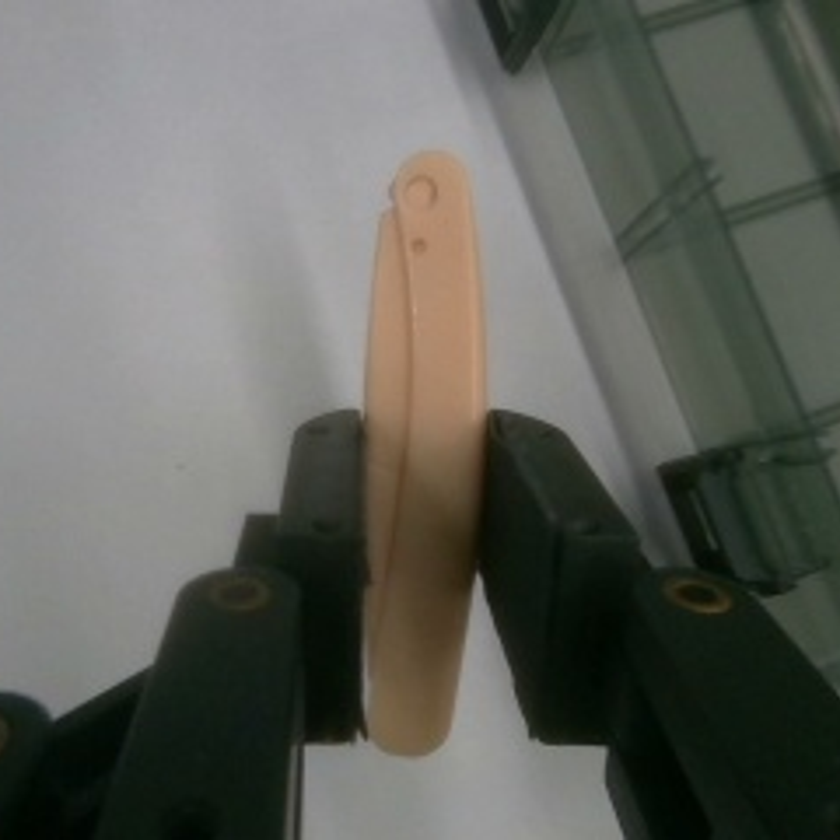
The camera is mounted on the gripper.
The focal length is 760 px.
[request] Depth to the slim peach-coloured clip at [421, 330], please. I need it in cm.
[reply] Around 8 centimetres.
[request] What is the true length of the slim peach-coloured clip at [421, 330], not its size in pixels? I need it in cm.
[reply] I'd say 7 centimetres.
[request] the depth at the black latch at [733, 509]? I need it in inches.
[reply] I'd estimate 5 inches.
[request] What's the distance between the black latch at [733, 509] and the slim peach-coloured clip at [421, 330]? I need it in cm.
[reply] My estimate is 8 centimetres.
